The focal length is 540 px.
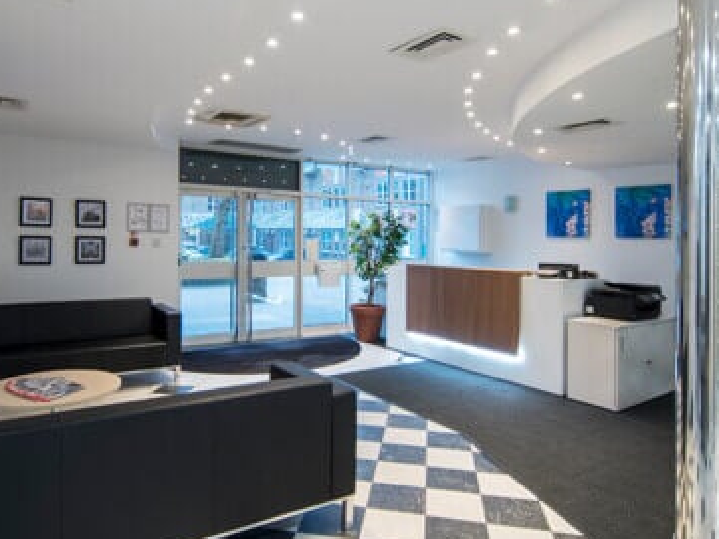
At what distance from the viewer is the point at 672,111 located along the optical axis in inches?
174

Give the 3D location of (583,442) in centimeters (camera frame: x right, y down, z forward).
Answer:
(172, 135, 434)

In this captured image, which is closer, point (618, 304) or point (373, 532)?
point (373, 532)

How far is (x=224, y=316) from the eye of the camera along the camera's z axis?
806 centimetres

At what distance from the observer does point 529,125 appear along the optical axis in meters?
5.02

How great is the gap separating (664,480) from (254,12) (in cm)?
396

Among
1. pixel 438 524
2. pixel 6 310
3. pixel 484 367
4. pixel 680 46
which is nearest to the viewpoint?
pixel 680 46

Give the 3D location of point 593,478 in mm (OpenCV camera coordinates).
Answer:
(1527, 1380, 3697)

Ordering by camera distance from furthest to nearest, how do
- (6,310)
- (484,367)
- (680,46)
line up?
1. (484,367)
2. (6,310)
3. (680,46)

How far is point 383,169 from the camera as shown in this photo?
31.4ft

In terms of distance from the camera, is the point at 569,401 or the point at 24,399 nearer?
the point at 24,399

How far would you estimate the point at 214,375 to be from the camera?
6.11m

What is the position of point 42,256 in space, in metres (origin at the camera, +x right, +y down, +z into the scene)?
(-3.68, -0.15, 6.06)

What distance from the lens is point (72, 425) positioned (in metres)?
2.08

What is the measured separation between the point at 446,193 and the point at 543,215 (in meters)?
2.03

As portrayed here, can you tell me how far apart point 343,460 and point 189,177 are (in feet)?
18.7

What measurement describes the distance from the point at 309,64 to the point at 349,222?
4756mm

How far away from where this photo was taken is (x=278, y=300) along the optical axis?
8585mm

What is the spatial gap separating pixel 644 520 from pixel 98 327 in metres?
5.36

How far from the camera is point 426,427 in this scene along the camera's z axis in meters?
4.59

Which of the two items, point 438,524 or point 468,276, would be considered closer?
point 438,524

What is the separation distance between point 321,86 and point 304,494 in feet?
11.3

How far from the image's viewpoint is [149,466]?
225 cm
